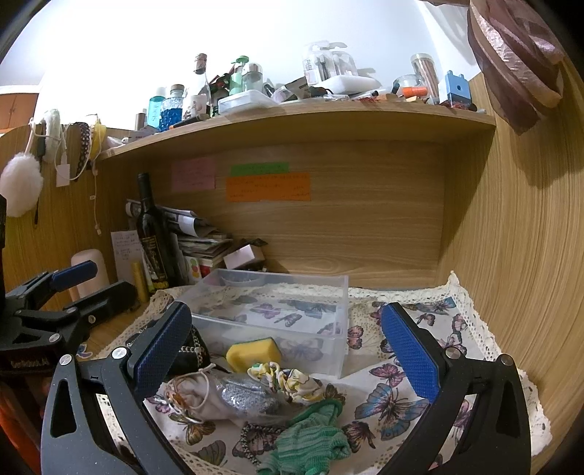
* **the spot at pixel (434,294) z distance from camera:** 37.5 centimetres
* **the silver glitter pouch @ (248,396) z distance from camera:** 18.1 centimetres
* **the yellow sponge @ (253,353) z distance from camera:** 23.9 centimetres
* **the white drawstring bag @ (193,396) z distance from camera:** 17.9 centimetres
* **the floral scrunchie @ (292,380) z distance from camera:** 18.9 centimetres
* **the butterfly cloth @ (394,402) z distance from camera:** 18.3 centimetres
